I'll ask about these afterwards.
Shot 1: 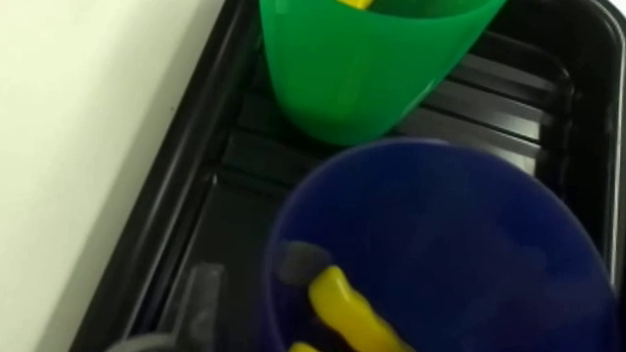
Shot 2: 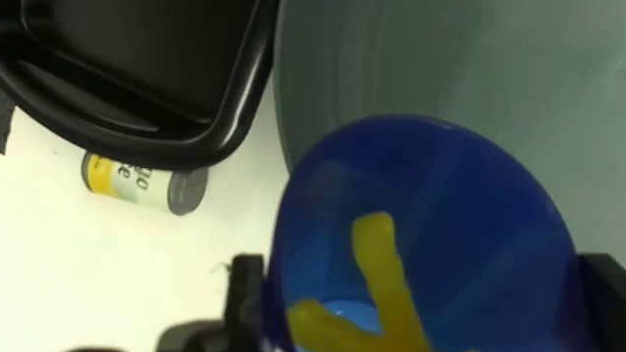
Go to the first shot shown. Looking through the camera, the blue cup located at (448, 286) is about 20.1 centimetres away.
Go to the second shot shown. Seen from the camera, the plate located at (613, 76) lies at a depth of 27.2 centimetres.
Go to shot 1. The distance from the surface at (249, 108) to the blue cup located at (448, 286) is 10.1 centimetres.
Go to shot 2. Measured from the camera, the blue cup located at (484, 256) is 17.6 centimetres away.
